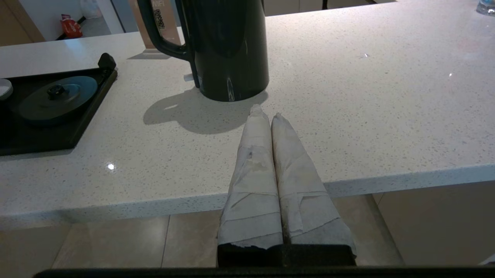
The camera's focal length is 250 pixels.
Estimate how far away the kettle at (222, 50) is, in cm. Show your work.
Actual size ≈ 18.1 cm
Opposite edges: (159, 50), (267, 50)
Size in pixels = 267 - 159 = 108 px
Depth = focal length * actual size / size in pixels = 250 * 18.1 / 108 = 41.9 cm
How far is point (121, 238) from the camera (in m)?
1.154
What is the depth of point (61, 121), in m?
0.435
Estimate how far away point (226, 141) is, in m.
0.376
